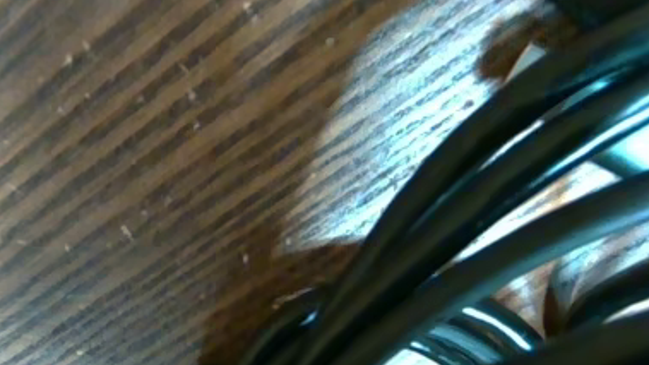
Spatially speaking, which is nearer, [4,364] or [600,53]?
[600,53]

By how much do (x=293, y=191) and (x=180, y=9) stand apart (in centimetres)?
2.9

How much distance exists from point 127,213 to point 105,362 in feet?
0.097

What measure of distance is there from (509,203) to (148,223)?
50mm

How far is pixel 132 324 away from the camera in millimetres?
88

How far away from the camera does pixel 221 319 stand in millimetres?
88

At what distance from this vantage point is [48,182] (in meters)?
0.076

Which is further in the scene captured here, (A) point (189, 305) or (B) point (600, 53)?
(A) point (189, 305)

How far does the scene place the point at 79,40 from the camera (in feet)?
0.226

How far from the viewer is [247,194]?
3.14 inches

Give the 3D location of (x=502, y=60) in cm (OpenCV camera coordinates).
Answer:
(2.3, -1.6, 7.5)

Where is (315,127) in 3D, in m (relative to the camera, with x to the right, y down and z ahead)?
(-0.001, -0.007, 0.077)

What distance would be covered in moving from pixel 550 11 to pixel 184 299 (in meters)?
0.066

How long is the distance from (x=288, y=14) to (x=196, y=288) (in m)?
0.044

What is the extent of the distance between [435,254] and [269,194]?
2.5cm

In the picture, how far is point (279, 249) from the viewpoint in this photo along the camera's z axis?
0.276 ft

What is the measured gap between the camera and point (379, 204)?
8.2cm

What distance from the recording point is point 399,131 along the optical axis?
78mm

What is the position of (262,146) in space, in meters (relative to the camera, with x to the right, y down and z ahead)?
(-0.009, -0.005, 0.077)

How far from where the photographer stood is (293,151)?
0.078m
